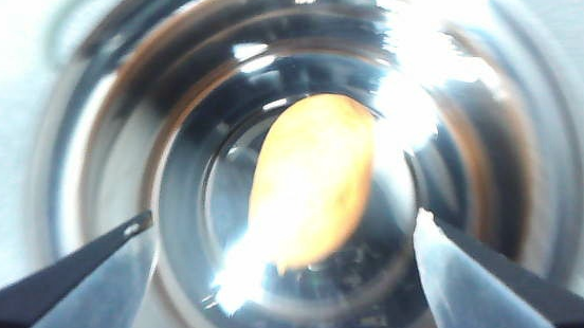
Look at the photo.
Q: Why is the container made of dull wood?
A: It isn't wood; the container looks like shiny metal.
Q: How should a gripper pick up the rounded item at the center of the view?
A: Close the jaws gently around its sides and lift it straight up.
Q: Planning a pinch grasp on the potato at pixel (312, 180): how wide is it in cm?
A: 6 cm
Q: Looking at this picture, how long is the potato at pixel (312, 180) in cm?
A: 9 cm
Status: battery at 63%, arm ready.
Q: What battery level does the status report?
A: 63%
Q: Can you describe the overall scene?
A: A shiny, round metal container is seen from above with a yellow-orange, oval object inside it. Two gripper fingers reach in from the lower corners. The light is bright, with strong glare on the metal, and the surface around it is pale.
